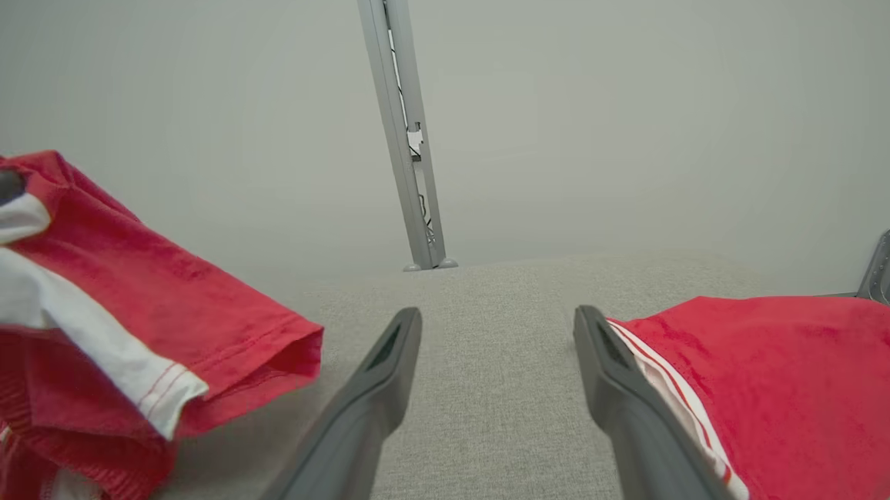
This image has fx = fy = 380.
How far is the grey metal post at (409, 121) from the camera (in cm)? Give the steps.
Actual span ≈ 7.6 cm
Edge pixels: (383, 126), (425, 118)
Span in pixels = √((425 − 383)² + (126 − 118)²) = 43 px
Depth = focal length × actual span ÷ span in pixels = 380 × 7.6 ÷ 43 = 67.2 cm
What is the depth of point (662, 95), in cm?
67.4
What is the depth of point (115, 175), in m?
0.664
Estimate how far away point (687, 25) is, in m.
0.628
